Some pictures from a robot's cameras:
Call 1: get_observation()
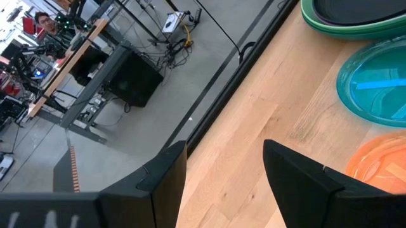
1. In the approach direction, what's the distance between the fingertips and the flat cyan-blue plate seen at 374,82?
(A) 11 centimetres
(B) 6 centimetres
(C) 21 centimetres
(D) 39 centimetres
C
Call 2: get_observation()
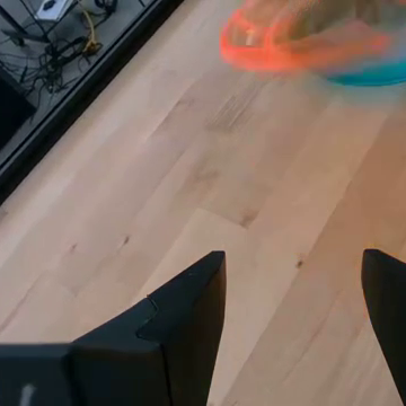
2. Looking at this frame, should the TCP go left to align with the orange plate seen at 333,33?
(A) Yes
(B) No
B
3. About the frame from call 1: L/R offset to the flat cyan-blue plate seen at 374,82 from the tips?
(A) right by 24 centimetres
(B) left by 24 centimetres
A
